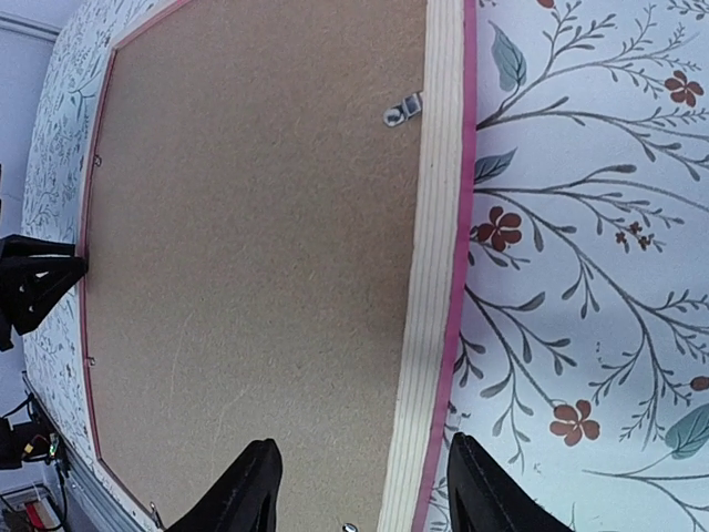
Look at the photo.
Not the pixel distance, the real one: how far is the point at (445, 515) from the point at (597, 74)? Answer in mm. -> 184 mm
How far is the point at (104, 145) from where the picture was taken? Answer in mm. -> 265 mm
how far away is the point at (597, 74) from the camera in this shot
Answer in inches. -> 4.1 in
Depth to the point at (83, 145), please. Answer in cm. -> 32.7 cm
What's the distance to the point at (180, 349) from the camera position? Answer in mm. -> 199 mm
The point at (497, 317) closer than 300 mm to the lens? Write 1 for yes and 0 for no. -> 1
